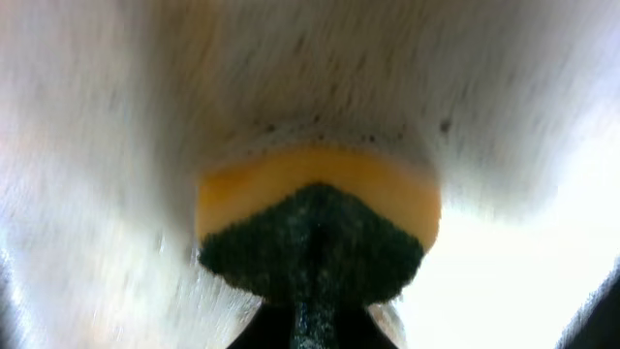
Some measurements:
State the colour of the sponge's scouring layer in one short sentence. The scouring layer is dark green.
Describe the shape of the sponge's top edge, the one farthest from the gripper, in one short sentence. The top edge is gently curved, like a shallow arch.
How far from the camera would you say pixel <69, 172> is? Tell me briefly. Pixel <69, 172> sits about 3.0 inches away.
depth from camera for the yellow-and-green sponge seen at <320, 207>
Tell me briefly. It's 2.6 inches away.
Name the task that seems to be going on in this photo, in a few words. Scrubbing a surface with a sponge
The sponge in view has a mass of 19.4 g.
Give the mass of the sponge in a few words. 19.4 g
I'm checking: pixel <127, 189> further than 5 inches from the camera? no
